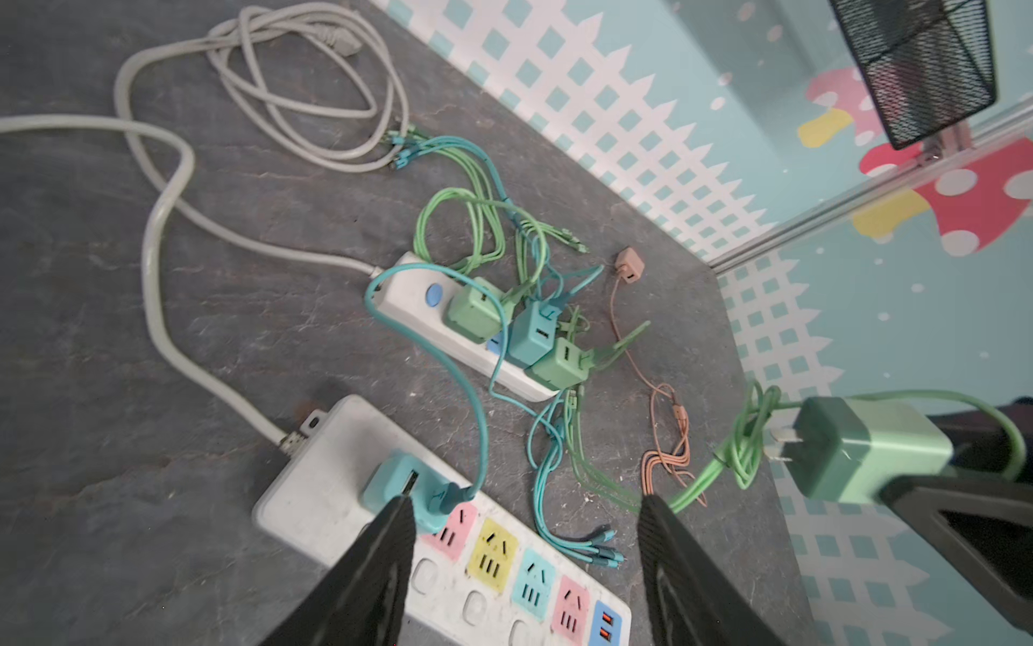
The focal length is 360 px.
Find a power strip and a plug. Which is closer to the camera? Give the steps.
Power strip: pixel (496, 588), depth ≈ 25.0 cm
Plug: pixel (858, 442), depth ≈ 14.7 cm
Compare the depths: 14.7 < 25.0
Answer: plug
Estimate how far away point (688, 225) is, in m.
0.826
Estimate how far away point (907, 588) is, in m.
0.556
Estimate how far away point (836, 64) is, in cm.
54.3
